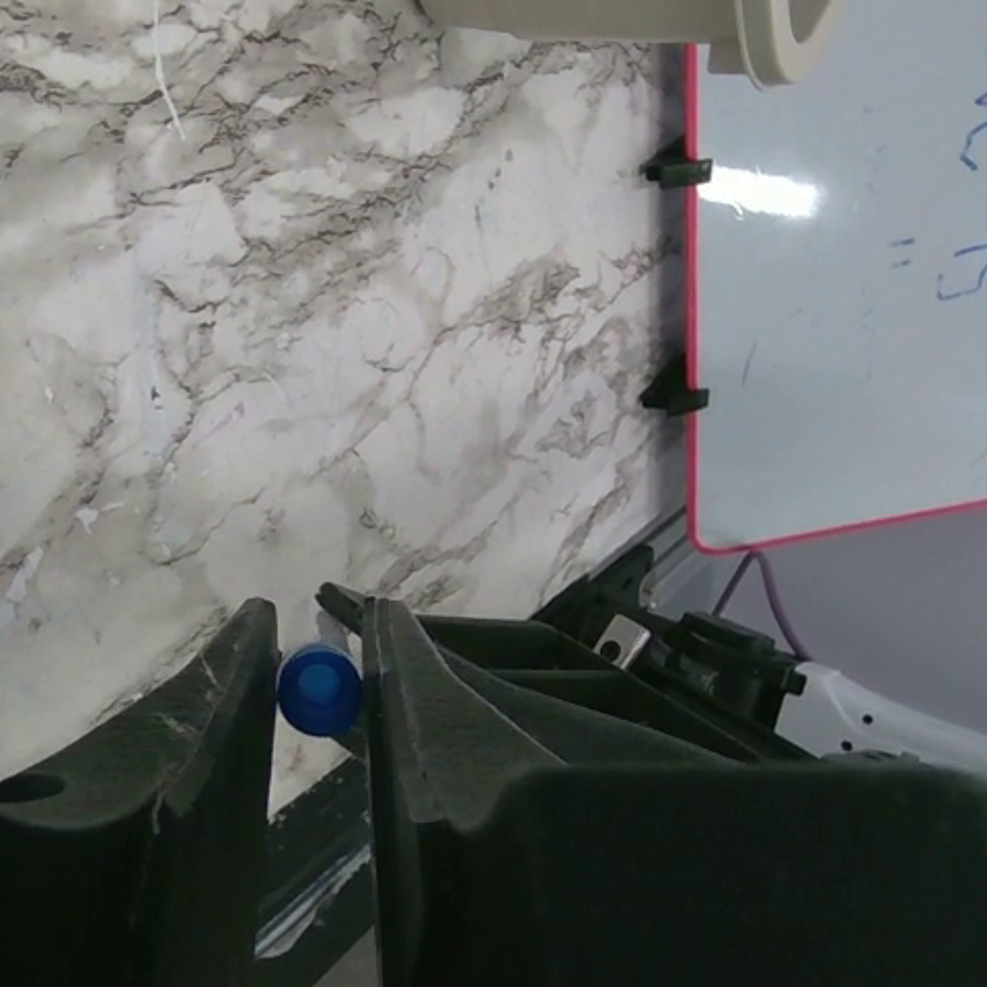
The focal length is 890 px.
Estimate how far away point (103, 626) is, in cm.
30.7
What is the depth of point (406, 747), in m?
0.084
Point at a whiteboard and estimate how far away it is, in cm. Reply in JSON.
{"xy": [926, 206], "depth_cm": 54.2}
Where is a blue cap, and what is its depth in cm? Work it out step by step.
Location: (319, 677)
Endpoints: (319, 644), (319, 735)
Span in pixels = 735 - 644 = 91 px
Real span: about 1.4 cm
Distance from the camera = focal length * real span / span in pixels = 890 * 1.4 / 91 = 13.7 cm
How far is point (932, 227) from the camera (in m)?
0.549
